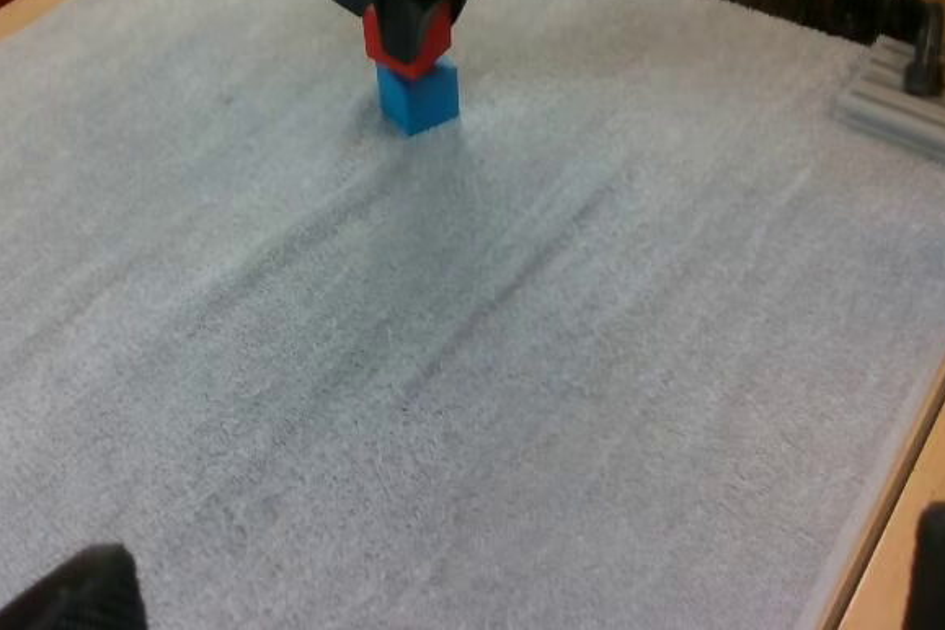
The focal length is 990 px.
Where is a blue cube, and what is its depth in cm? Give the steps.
Pixel: (421, 103)
Edge pixels: (381, 101), (458, 93)
Apparent size = √((458 - 381)² + (101 - 93)²) = 77 px
Physical size ≈ 5.3 cm
Distance = focal length · physical size / apparent size = 990 · 5.3 / 77 = 68.1 cm
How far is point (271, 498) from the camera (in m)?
0.485
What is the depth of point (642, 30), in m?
0.724
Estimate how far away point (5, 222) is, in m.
0.620
